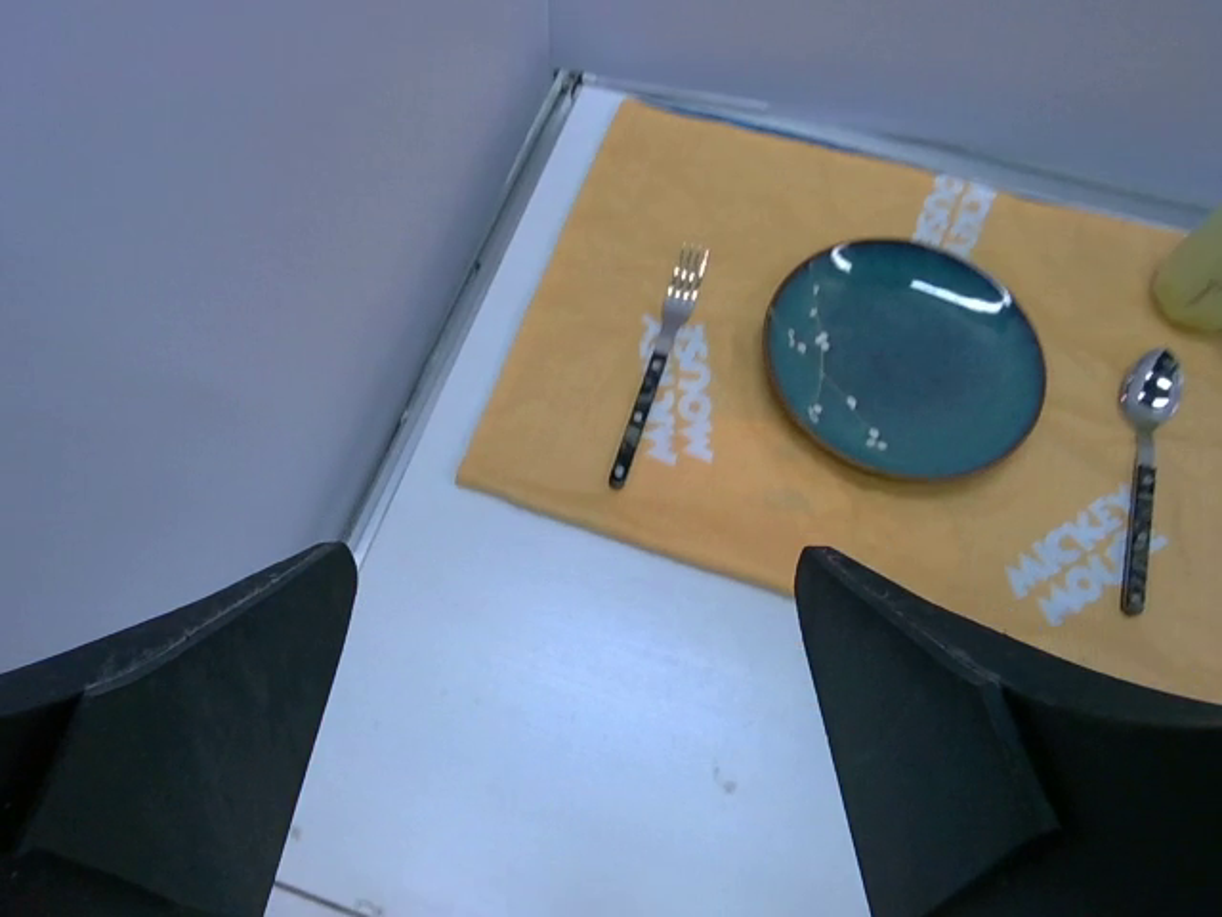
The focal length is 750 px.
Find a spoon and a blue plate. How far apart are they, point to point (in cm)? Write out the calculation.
Spoon: pixel (1152, 390), depth ~ 55.4 cm
Blue plate: pixel (905, 358), depth ~ 57.7 cm
Gap across the image ~ 18.0 cm
Depth gap = 57.7 - 55.4 = 2.3 cm
Total distance = sqrt(gap across the image**2 + depth gap**2) = sqrt(18.0**2 + 2.3**2) = 18.1 cm
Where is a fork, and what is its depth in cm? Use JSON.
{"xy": [694, 258], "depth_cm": 62.4}
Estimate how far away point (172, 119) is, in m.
0.309
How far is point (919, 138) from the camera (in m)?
0.678
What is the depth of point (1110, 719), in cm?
6.0
